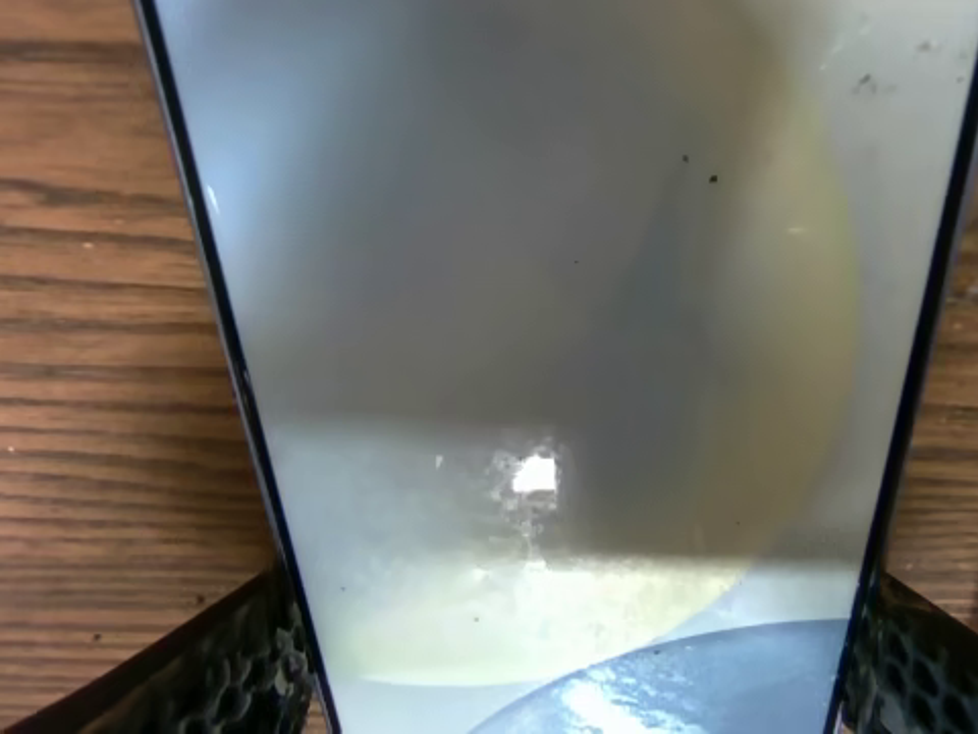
- depth to the phone (cm): 6.4
